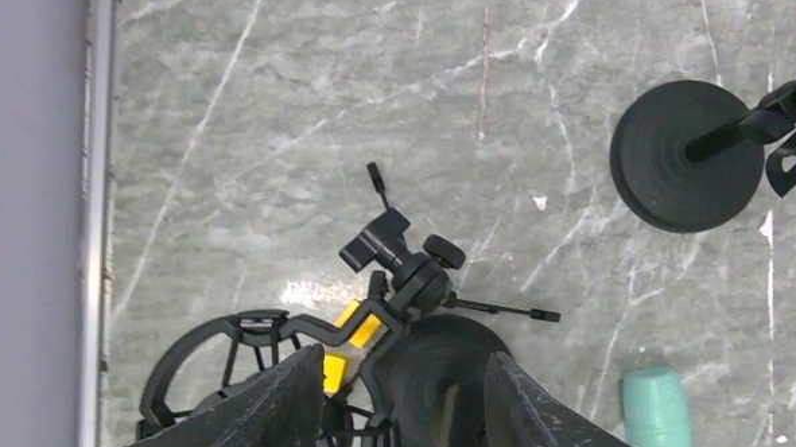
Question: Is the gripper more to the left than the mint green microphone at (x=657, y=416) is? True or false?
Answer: true

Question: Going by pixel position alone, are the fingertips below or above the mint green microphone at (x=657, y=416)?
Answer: above

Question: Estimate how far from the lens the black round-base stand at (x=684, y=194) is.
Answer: about 16.9 inches

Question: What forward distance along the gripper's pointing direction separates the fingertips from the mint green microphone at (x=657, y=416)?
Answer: about 4.2 inches

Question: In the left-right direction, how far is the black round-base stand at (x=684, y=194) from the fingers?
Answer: right 7.6 inches

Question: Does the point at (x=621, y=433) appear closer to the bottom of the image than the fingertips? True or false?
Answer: true

